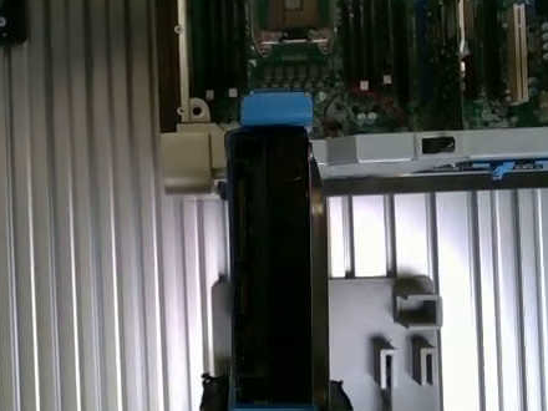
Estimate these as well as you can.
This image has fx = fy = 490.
Operator: Between pixel <396, 268> and the disk at <273, 280>, what's the distance? Report lengths in millimetres. Number only.
Robot: 366
Operator: Quick one: depth of the disk at <273, 280>? Report lengths in millimetres. Number only.
Robot: 119
Operator: Pixel <8, 368> and pixel <255, 304>: which one is nearer to the camera?
Robot: pixel <255, 304>
Operator: What distance is pixel <414, 323> from the camera at? Report lengths in millimetres. Number only.
Robot: 424
Operator: I'm trying to tell which is farther from the camera, pixel <237, 158> or pixel <135, 309>.
Robot: pixel <135, 309>
Operator: How far away from the viewer does pixel <396, 268> sit? Report lengths in millimetres. Number only.
Robot: 464
